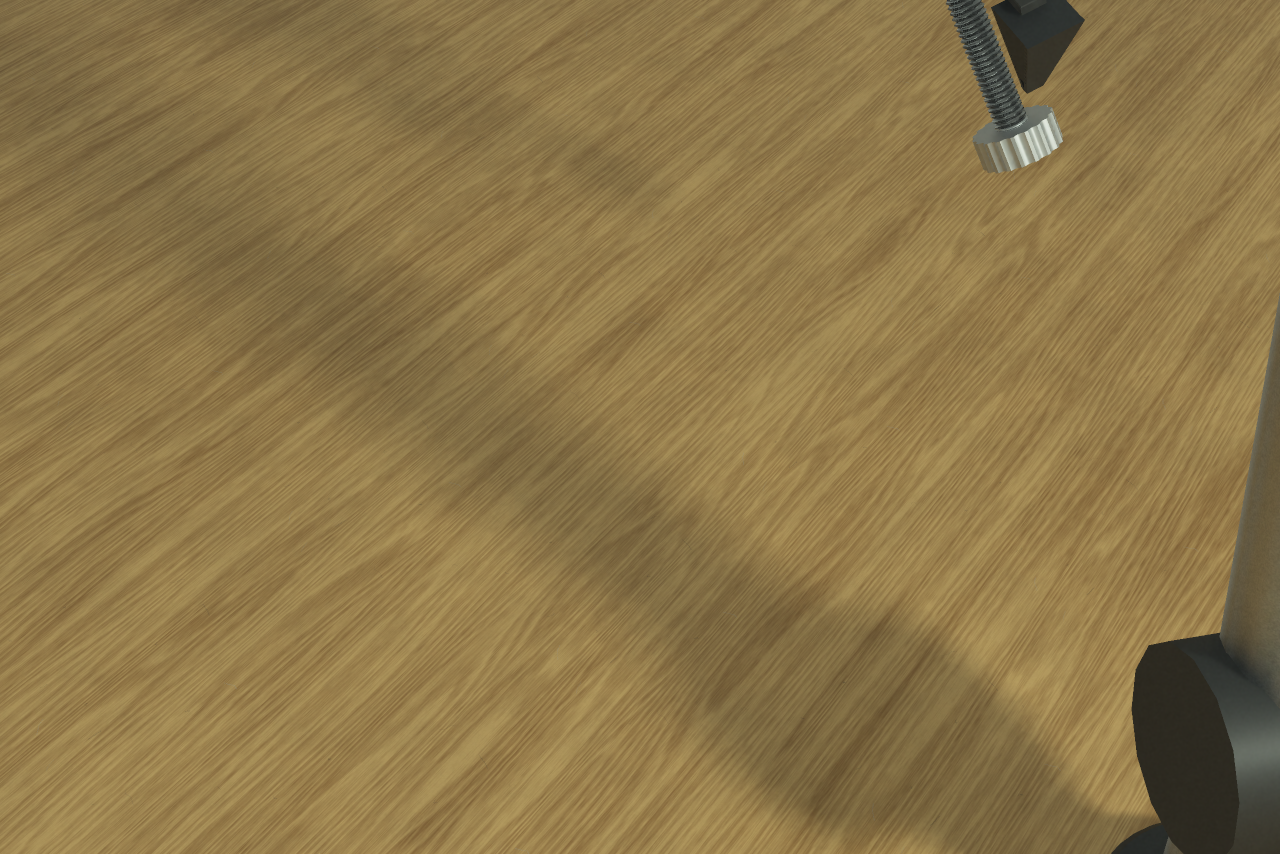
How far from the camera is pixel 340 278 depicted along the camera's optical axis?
1.326m

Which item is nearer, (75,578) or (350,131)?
(75,578)

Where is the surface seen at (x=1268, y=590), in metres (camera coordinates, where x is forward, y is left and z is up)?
(0.723, -0.245, -0.064)

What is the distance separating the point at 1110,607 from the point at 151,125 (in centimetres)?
85.3

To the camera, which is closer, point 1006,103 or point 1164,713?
point 1164,713

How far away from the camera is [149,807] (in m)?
0.964

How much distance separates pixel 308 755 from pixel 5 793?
15.7cm

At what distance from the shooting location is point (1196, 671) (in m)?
0.756

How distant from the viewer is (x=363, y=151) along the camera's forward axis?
145.7 cm

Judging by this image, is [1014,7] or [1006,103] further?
[1006,103]

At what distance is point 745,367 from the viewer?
49.18 inches

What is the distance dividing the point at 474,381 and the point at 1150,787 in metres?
0.570

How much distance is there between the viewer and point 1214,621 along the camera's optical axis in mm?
1070

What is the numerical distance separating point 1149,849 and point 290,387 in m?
0.625

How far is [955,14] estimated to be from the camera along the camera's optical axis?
40.61 inches

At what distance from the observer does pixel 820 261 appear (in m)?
1.345

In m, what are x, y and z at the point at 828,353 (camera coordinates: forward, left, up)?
(1.261, -0.128, 0.050)

